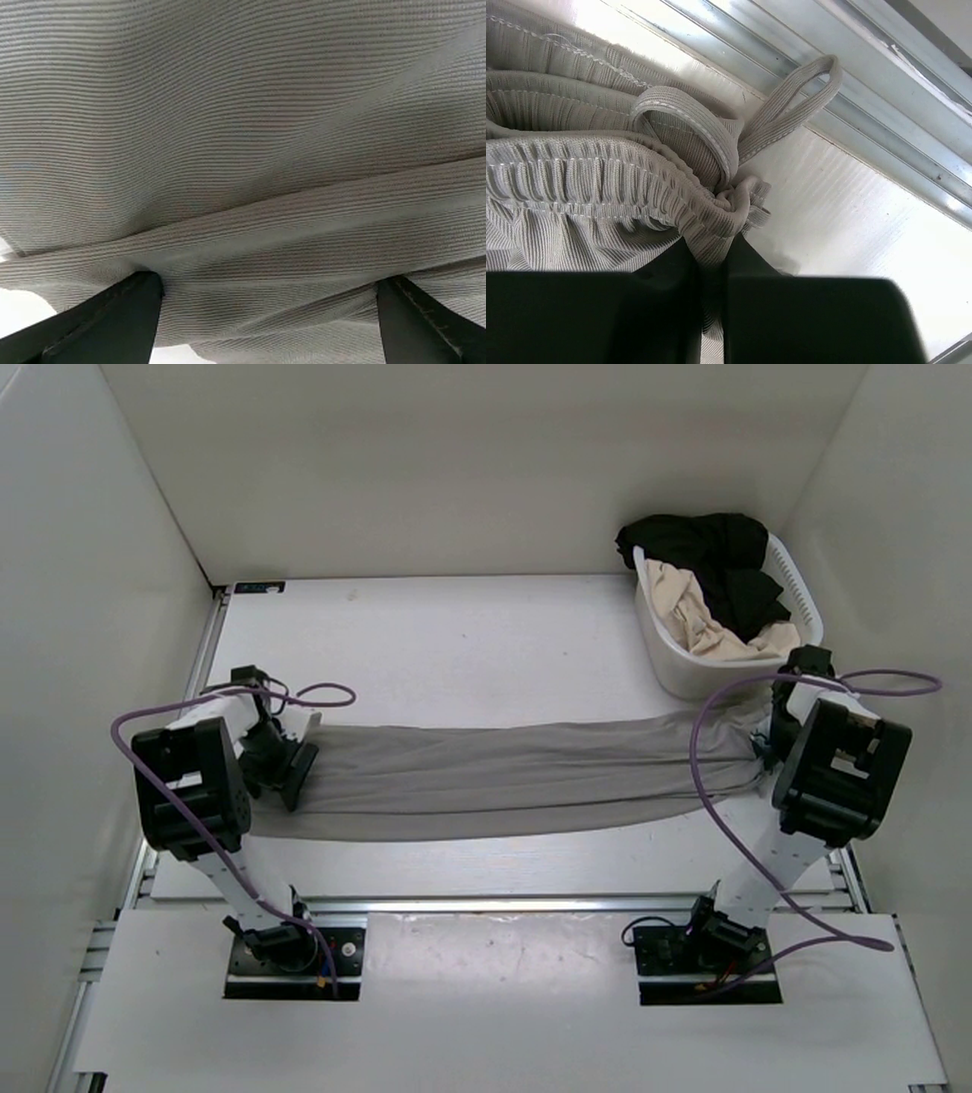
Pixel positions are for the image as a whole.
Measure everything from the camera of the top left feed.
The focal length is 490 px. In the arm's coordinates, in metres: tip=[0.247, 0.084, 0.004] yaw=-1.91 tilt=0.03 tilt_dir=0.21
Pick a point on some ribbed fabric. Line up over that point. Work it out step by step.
Ribbed fabric: pixel (292, 108)
Going straight down, the gripper lands at: (265, 281)
Error right in the picture ~ 0.008 m
Error up in the picture ~ 0.065 m
Picture right, in the arm's axes = (cos(yaw), sin(yaw)) = (cos(-1.91), sin(-1.91)) = (-0.333, -0.943)
Picture up, in the arm's axes = (-sin(yaw), cos(yaw)) = (0.943, -0.333)
Move = error right * picture right + error up * picture up = 0.008 * (-0.333, -0.943) + 0.065 * (0.943, -0.333) = (0.059, -0.029) m
New position = tip + move = (0.247, 0.084) + (0.059, -0.029) = (0.306, 0.055) m
Distance to move = sqrt(0.059**2 + (-0.029)**2) = 0.066 m
Lined up to begin with (within 0.02 m)? 0.066 >= 0.02, so no
